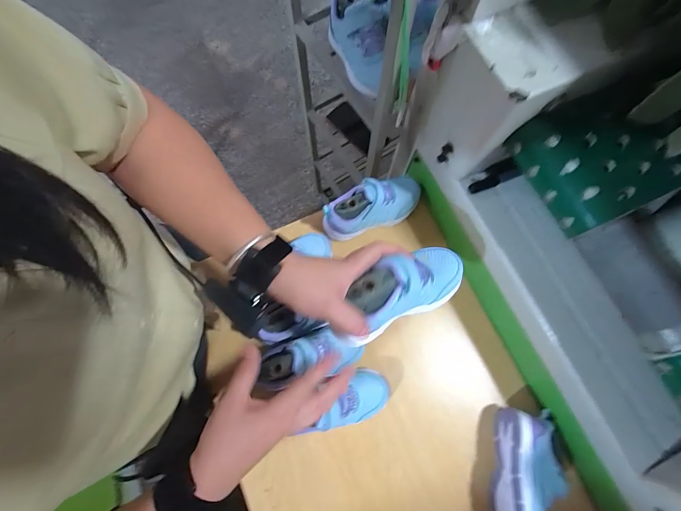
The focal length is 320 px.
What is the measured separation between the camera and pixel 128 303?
0.242m

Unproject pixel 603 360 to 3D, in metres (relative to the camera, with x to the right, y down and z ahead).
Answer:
(0.335, 0.133, 0.409)

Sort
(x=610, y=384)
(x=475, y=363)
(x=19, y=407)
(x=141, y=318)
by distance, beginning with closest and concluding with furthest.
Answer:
(x=19, y=407), (x=141, y=318), (x=610, y=384), (x=475, y=363)

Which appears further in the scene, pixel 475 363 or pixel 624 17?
pixel 475 363

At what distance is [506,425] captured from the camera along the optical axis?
1.587 feet

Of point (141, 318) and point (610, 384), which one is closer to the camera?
point (141, 318)

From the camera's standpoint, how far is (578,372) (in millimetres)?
424

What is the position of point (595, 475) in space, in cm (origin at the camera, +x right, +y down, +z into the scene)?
(36.7, 31.7, 46.1)

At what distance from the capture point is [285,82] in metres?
1.584

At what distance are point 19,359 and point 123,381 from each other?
0.269 ft

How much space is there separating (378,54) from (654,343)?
0.533m

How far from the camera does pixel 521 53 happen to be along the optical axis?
331 mm

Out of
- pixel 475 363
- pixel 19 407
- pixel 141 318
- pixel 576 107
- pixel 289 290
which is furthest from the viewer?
pixel 475 363

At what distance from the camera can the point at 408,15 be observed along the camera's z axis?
345mm

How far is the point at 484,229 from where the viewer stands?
469 millimetres

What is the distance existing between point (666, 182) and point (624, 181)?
45 mm

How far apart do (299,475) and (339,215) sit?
1.370 feet

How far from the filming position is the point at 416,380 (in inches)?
20.83

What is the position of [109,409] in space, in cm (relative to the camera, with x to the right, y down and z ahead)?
(-17.2, 11.5, 23.8)

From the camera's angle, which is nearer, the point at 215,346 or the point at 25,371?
the point at 25,371

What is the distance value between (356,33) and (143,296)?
0.495 meters

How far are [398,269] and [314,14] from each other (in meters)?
0.565

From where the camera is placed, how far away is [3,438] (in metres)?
0.166
